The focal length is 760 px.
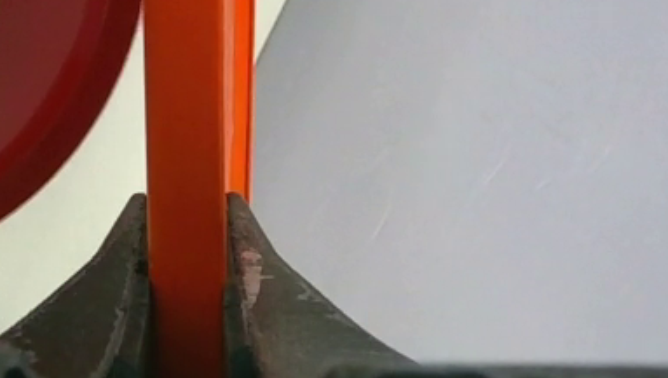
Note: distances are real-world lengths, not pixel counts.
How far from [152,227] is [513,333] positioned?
0.693 metres

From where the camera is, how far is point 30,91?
1.540 ft

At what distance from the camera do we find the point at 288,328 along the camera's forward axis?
0.085 meters

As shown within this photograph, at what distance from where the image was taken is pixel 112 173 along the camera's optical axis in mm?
610

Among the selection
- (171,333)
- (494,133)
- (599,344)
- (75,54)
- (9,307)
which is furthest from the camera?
(494,133)

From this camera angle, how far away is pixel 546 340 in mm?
745

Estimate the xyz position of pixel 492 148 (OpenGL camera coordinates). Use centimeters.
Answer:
(15.2, 4.2, -78.4)

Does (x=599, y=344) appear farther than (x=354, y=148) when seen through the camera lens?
No

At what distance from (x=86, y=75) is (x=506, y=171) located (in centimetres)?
43.5

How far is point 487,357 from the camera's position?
75.5cm

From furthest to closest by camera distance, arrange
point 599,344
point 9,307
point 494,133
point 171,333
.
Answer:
1. point 494,133
2. point 599,344
3. point 9,307
4. point 171,333

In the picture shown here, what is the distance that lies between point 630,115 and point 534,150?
9.0 cm

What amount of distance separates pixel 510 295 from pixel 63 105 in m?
0.459

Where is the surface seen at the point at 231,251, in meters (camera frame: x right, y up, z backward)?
(-0.015, -0.009, -0.107)

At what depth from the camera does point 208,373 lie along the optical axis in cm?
9.6

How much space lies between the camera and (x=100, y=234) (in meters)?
0.630

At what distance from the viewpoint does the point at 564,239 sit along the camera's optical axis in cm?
75.5

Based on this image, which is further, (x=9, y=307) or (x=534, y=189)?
(x=534, y=189)

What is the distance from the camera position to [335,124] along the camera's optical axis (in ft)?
2.710

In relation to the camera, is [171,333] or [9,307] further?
[9,307]

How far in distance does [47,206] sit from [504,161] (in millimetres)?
445

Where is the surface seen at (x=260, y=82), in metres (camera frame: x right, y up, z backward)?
(-0.085, 0.122, -0.856)
